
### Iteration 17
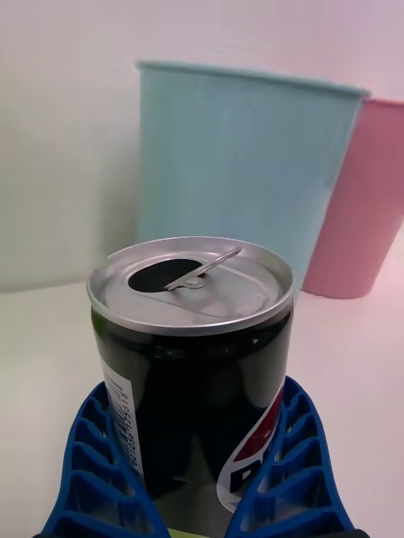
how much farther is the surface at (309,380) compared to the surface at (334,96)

10.6 cm


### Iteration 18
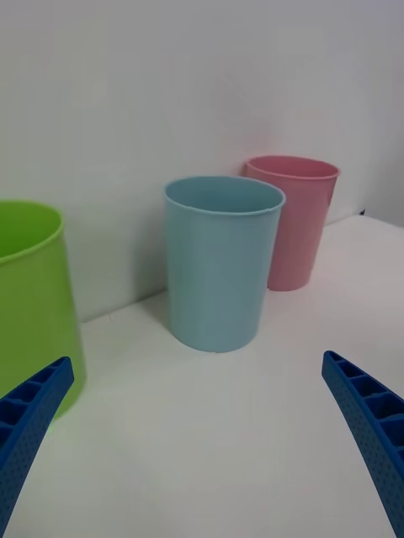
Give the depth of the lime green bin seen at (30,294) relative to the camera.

29.8 cm

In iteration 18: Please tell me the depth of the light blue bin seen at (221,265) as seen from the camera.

41.9 cm

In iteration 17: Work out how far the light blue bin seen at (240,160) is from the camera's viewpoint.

19.2 cm

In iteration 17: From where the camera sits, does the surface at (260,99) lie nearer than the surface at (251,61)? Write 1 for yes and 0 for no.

1

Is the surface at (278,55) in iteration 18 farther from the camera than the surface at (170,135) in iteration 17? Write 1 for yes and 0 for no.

1

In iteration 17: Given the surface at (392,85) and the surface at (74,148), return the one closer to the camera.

the surface at (74,148)

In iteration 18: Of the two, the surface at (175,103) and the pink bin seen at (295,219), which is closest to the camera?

the surface at (175,103)

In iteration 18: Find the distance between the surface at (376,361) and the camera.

47.5 cm

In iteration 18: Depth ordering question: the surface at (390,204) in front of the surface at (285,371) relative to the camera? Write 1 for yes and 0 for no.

0

